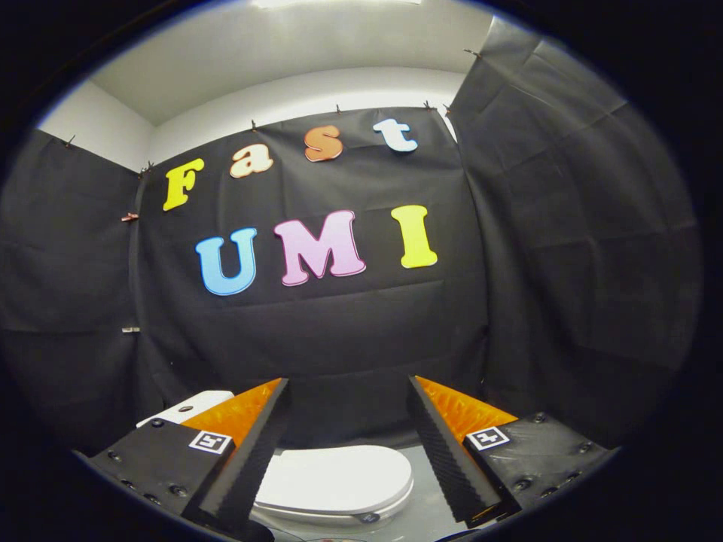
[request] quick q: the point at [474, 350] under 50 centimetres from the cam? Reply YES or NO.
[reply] NO
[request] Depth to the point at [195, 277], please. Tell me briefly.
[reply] About 95.8 centimetres.
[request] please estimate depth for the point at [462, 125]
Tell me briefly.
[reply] Approximately 104.6 centimetres.
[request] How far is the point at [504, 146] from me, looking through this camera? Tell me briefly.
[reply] About 75.5 centimetres.
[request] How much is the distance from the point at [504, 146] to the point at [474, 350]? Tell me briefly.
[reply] Best guess: 98.2 centimetres.
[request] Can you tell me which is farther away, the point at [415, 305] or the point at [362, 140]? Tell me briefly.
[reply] The point at [362, 140] sits farther back.
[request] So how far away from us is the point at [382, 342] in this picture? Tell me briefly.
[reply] 90.1 centimetres from the camera.
